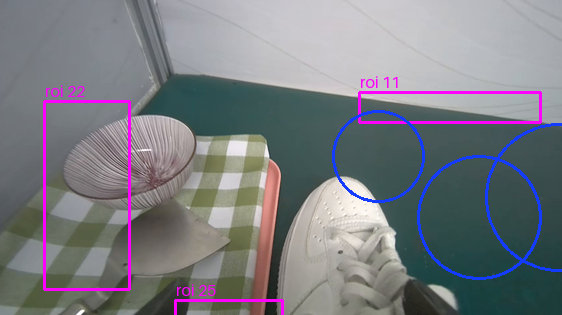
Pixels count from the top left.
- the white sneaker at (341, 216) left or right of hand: Right
